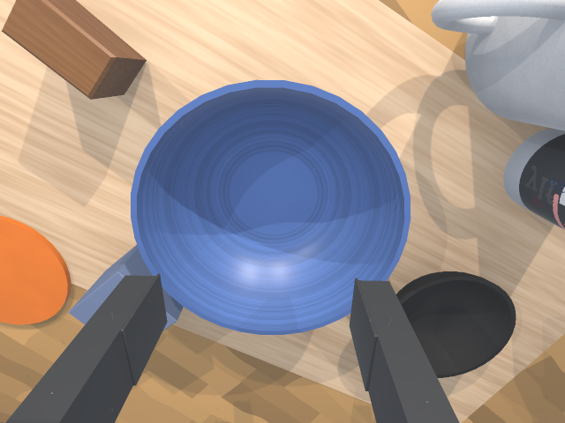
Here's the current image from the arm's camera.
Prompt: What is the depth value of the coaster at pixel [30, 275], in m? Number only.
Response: 0.231

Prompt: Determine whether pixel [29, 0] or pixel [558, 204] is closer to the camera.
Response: pixel [29, 0]

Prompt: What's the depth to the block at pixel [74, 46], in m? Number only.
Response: 0.144

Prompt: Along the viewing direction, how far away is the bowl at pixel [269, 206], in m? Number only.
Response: 0.211

